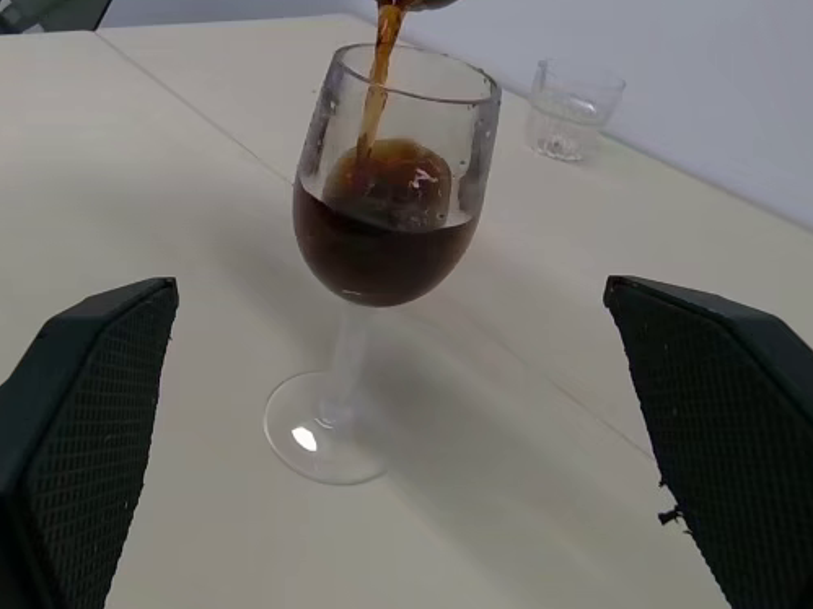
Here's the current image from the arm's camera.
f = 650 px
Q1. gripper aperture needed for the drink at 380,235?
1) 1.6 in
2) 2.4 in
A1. 2)

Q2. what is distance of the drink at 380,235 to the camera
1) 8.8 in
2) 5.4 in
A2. 1)

